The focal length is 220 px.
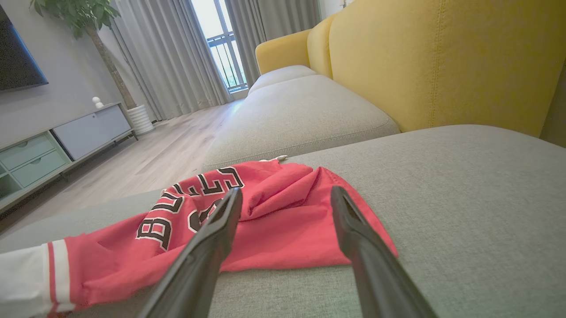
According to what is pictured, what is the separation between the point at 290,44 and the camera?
2389mm

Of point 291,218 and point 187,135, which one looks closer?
point 291,218

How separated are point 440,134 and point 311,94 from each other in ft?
1.922

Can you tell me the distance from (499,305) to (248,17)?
375.2 centimetres

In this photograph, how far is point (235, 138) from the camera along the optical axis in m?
0.633

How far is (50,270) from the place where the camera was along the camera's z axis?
0.580 feet

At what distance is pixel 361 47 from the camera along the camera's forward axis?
0.767 meters

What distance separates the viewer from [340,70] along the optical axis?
3.813 ft

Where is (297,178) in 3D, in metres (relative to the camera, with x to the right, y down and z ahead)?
(0.017, 0.002, 0.257)

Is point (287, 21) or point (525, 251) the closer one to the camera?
point (525, 251)

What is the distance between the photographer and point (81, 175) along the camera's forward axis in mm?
2040

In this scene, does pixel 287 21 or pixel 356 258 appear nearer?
pixel 356 258

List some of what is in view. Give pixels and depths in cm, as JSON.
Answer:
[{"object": "yellow backrest", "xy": [442, 62], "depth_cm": 42.5}, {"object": "garment", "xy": [274, 212], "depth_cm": 22.2}]

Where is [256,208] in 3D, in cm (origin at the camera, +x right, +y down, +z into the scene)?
(-2.7, 3.2, 21.7)

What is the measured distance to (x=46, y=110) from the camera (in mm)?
2053

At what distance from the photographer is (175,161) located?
5.586ft

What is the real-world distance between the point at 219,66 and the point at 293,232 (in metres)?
3.810

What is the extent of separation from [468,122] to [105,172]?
2472 mm
